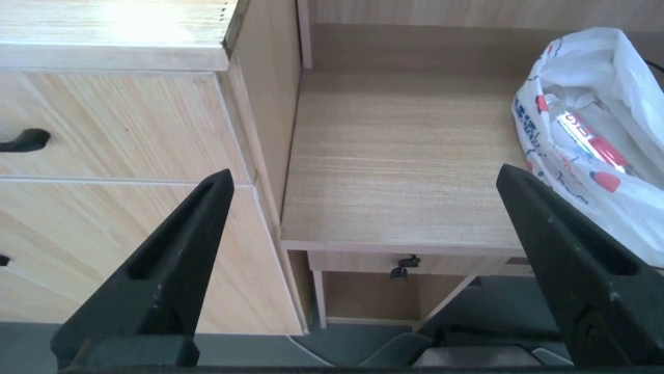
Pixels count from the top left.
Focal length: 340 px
[request] Would the black handle near (22, 139) be more than 100 mm from the camera in this shot?
[reply] yes
[request] What's the range from the camera to the spot at pixel (488, 237)?
[reply] ~410 mm
[request] Quick one: the spot at pixel (342, 43) nearer the lens than the spot at pixel (117, 214)?
[reply] no
